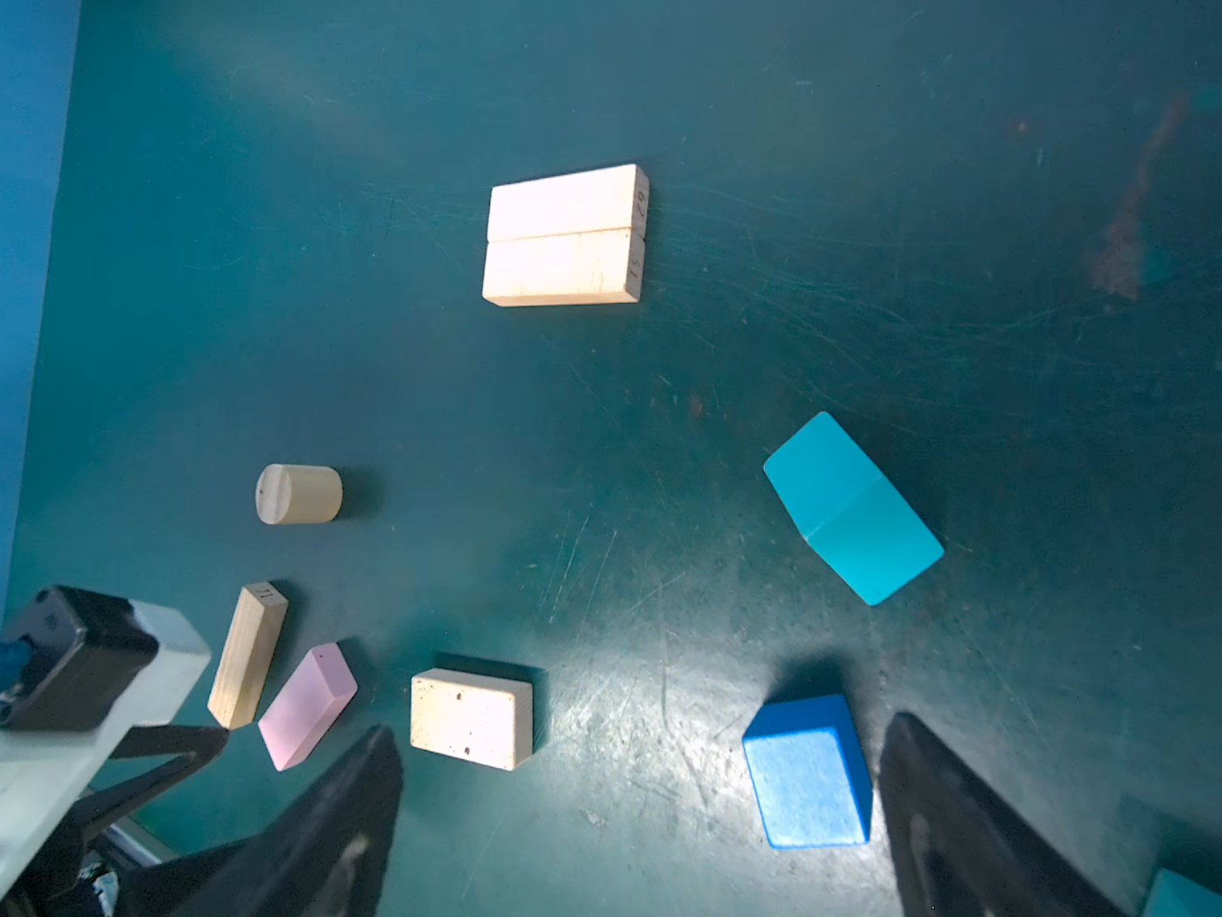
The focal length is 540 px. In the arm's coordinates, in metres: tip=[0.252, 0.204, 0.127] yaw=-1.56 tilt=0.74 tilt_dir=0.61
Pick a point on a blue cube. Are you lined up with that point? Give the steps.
Blue cube: pixel (811, 772)
Spot straight below the gripper: (764, 628)
Gap right in the picture ≈ 0.019 m
Gap up in the picture ≈ -0.033 m
Picture right, in the arm's axes = (cos(yaw), sin(yaw)) = (cos(-1.56), sin(-1.56)) = (0.011, -1.000)
Picture up, in the arm's axes = (-sin(yaw), cos(yaw)) = (1.000, 0.011)
Move = gap right × picture right + gap up × picture up = 0.019 × (0.011, -1.000) + (-0.033) × (1.000, 0.011) = (-0.033, -0.019) m
Goal = tip + move = (0.252, 0.204) + (-0.033, -0.019) = (0.219, 0.185) m
Distance to move = √((-0.033)² + (-0.019)²) = 0.038 m
Lined up (within 0.02 m)? 0.038 ≥ 0.02, so no
